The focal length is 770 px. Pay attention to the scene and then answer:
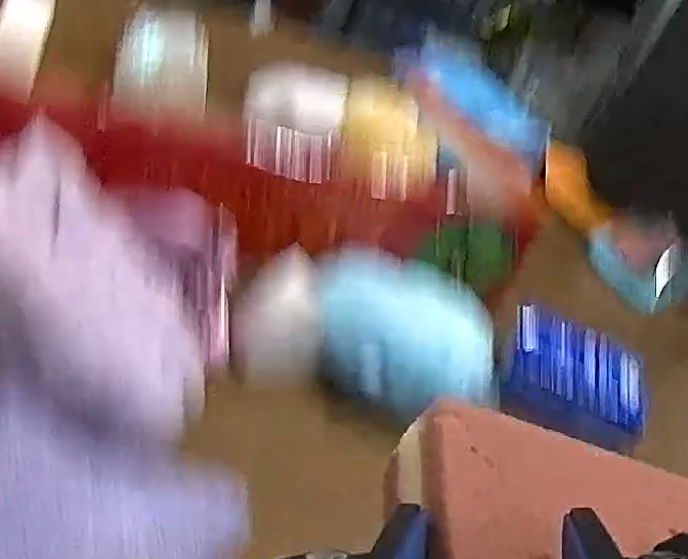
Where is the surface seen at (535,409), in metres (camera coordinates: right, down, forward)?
(0.087, 0.059, 0.340)

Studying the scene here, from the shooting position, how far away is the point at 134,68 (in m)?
0.439

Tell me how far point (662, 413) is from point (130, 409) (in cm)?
30.3

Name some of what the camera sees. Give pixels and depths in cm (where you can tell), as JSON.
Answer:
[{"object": "purple fluffy cloth", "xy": [63, 290], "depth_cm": 20.8}, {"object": "blue plush", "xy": [401, 341], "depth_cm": 29.6}, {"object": "sponge", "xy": [555, 474]}, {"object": "red box", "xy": [319, 197], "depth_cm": 33.9}, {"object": "blue tissue pack", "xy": [575, 372], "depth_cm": 34.4}]

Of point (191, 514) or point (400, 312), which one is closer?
point (191, 514)

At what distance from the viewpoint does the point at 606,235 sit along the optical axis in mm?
572

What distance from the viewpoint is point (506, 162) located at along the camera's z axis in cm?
42.4

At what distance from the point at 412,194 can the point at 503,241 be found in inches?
2.41

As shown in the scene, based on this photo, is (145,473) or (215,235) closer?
(145,473)

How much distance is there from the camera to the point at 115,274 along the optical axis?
231 mm

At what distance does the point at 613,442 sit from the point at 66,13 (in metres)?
0.420

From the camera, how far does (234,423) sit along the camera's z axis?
27.2 centimetres

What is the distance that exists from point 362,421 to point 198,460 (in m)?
0.076

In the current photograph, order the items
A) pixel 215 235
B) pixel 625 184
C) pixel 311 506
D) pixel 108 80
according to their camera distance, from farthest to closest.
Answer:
pixel 625 184 → pixel 108 80 → pixel 215 235 → pixel 311 506

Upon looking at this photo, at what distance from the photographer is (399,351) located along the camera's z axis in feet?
0.967

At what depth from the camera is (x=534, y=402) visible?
0.339 metres

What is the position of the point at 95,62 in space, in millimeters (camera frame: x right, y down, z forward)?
(-171, -145, 485)

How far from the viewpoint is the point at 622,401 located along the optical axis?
1.111 feet
